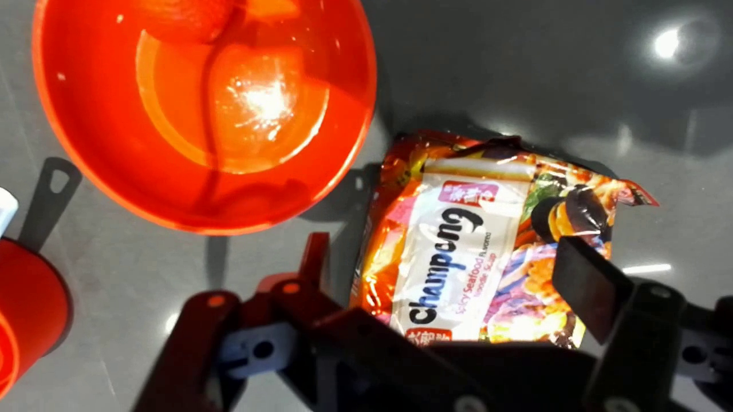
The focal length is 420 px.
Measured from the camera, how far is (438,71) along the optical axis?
0.748 feet

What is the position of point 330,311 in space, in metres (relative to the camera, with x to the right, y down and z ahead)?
(-0.009, 0.026, 0.104)

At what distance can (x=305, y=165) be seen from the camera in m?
0.221

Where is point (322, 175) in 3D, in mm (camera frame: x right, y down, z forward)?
(-21, -14, 198)

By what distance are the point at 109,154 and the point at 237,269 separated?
0.315 feet

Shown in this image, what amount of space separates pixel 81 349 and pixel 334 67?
0.245 m

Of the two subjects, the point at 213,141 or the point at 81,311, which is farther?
the point at 81,311

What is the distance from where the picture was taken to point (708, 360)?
4.45 inches

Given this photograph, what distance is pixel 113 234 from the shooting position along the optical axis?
0.824 feet

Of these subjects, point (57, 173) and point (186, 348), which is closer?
point (186, 348)

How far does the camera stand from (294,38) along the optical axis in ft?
0.709

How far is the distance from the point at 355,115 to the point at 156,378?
138mm

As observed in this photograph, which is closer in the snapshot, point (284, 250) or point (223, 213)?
point (223, 213)

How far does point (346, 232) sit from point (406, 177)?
6.5 cm

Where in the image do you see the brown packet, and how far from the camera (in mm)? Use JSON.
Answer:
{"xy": [469, 246], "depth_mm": 213}

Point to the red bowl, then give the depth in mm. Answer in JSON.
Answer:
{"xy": [177, 123], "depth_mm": 227}

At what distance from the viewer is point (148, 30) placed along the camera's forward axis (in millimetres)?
181

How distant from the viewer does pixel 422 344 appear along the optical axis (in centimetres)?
23.9

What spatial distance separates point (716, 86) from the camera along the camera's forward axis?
239 mm
